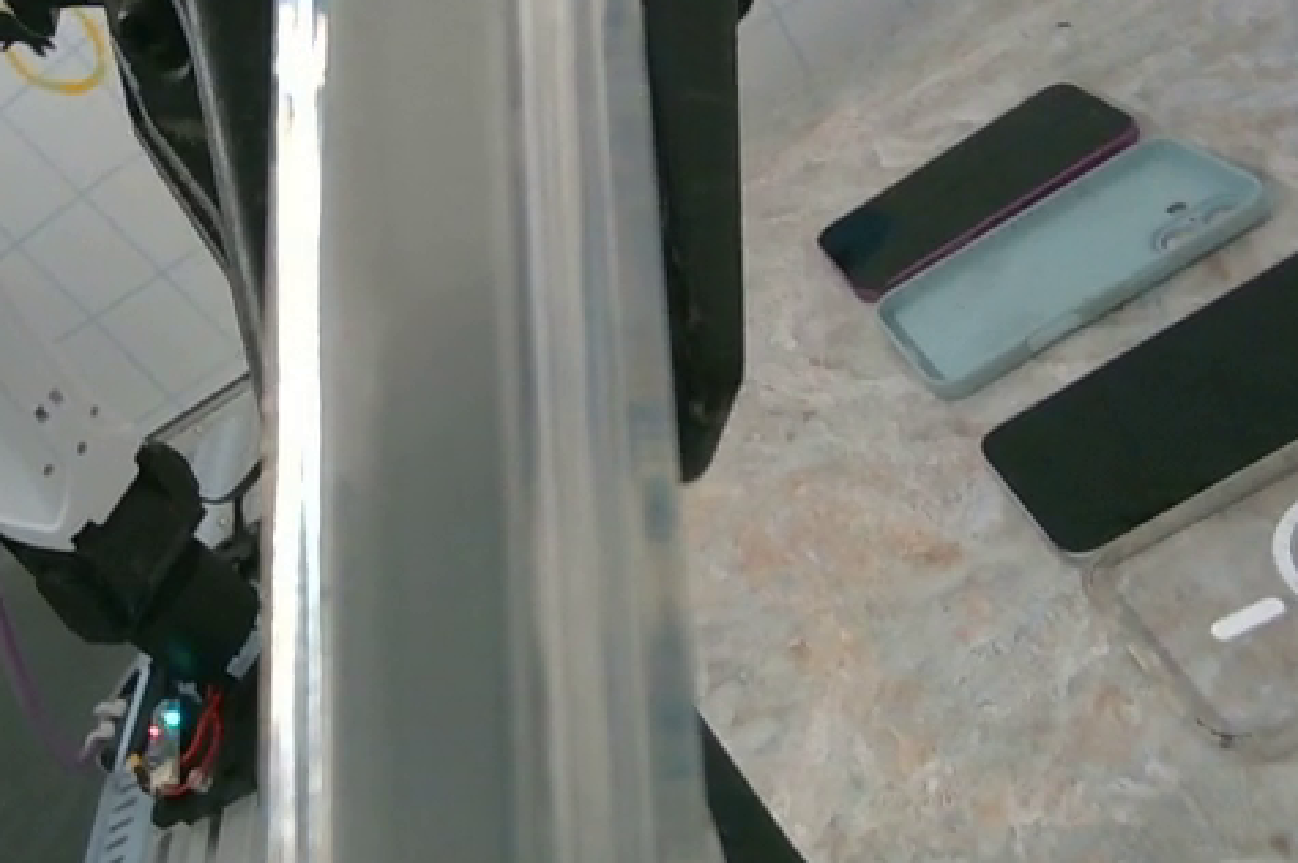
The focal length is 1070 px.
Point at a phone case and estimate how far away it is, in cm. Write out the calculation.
Location: (1162, 206)
Edge pixels: (905, 358), (1229, 164)
Span in the image = sqrt((1229 - 905)^2 + (358 - 164)^2) = 378 px
Actual span ≈ 15.4 cm
Distance = focal length * actual span / span in the image = 1070 * 15.4 / 378 = 43.6 cm
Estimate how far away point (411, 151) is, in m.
0.057
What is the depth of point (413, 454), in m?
0.053
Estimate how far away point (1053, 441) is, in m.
0.390
